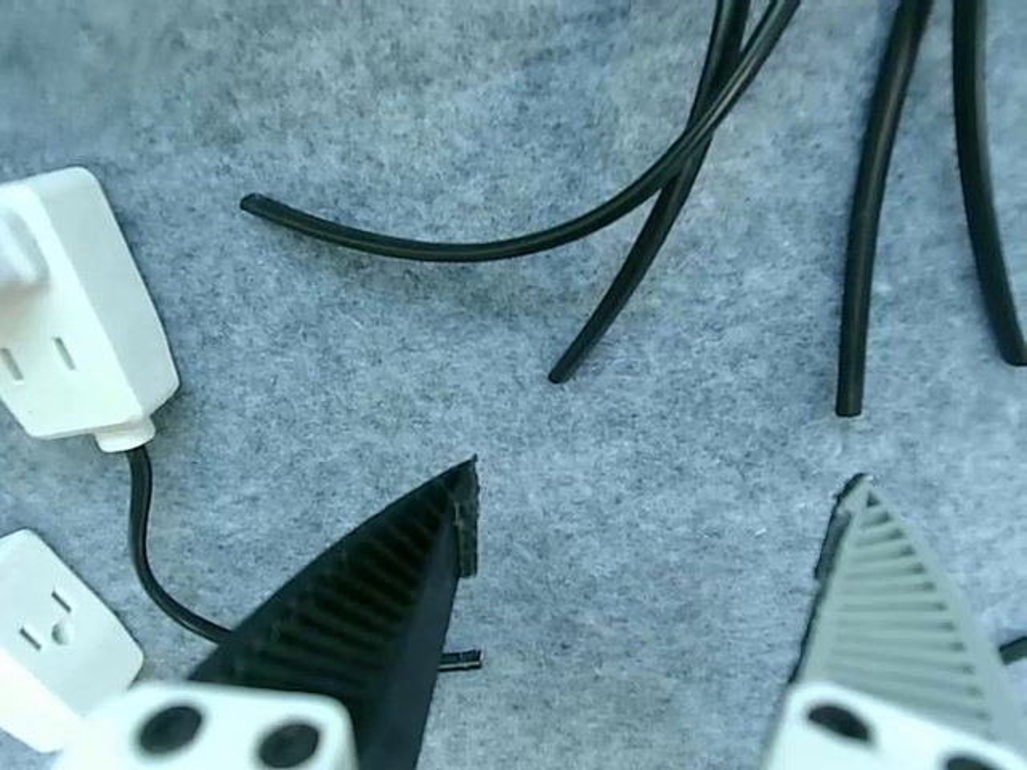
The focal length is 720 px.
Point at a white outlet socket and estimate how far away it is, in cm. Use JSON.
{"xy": [73, 305], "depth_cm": 14.2}
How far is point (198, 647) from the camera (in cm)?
19.9
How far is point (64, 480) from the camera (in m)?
0.18
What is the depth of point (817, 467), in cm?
16.4
